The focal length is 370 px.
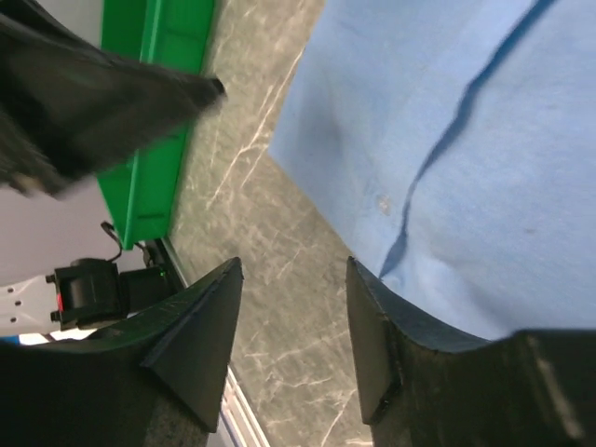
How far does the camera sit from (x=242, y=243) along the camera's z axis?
15.32 inches

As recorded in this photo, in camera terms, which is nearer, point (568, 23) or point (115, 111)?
point (568, 23)

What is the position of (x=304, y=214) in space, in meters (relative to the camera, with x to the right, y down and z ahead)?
(-0.001, -0.006, 0.310)

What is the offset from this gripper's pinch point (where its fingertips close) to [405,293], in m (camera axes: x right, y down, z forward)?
(0.064, 0.024, 0.064)

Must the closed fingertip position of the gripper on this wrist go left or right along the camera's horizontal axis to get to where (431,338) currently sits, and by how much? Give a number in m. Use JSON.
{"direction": "right", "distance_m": 0.029}

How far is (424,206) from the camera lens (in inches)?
7.93

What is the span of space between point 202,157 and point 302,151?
0.210 metres

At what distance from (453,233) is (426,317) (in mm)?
112

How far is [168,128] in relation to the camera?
0.561ft

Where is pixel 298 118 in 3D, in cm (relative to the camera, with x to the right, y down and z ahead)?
(-0.5, -8.0, 28.4)

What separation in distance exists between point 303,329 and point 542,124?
0.242 m

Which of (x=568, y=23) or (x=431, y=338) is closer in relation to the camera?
(x=431, y=338)

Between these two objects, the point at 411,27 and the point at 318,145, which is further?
the point at 318,145

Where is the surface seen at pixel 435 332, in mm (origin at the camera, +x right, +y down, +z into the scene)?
(26, 23, 74)

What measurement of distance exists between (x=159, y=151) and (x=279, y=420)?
1.133 feet

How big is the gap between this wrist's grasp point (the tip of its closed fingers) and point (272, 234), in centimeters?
19.9

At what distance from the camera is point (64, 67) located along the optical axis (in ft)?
0.508

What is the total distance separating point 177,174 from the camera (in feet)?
1.658

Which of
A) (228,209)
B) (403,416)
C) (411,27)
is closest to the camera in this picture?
(403,416)

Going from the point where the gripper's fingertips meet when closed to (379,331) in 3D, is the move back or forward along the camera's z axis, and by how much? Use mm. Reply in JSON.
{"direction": "back", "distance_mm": 71}

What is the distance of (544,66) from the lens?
0.455 ft

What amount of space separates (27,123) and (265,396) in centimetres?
32.1

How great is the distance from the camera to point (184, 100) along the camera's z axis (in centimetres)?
16.9

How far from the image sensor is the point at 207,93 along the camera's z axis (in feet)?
0.563

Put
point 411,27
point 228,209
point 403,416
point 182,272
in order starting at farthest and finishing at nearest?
point 182,272 → point 228,209 → point 411,27 → point 403,416

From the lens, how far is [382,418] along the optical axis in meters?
0.078

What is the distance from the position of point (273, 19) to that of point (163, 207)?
1.011ft
